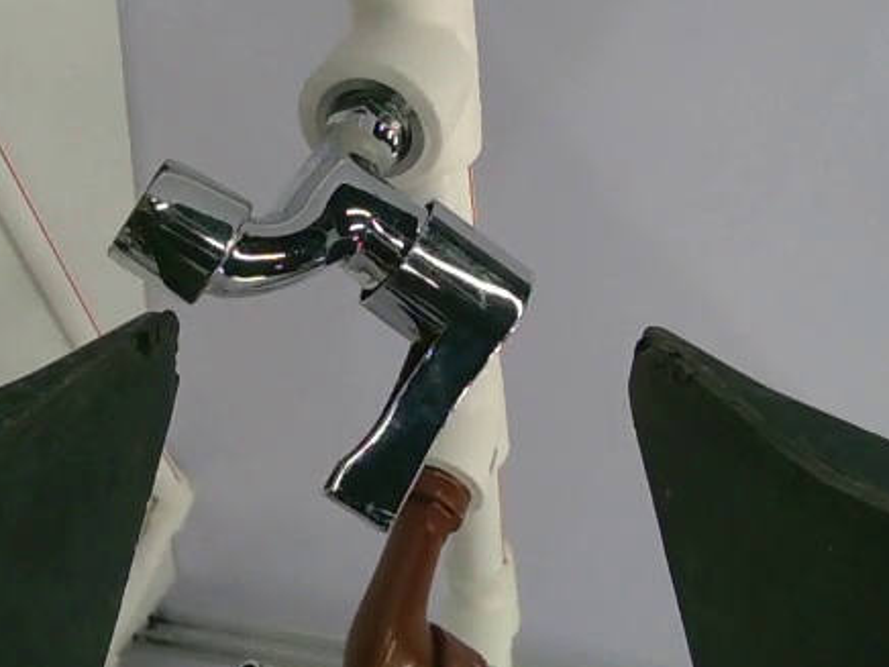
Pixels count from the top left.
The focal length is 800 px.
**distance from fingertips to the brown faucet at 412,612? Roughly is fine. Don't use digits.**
Fourteen centimetres.

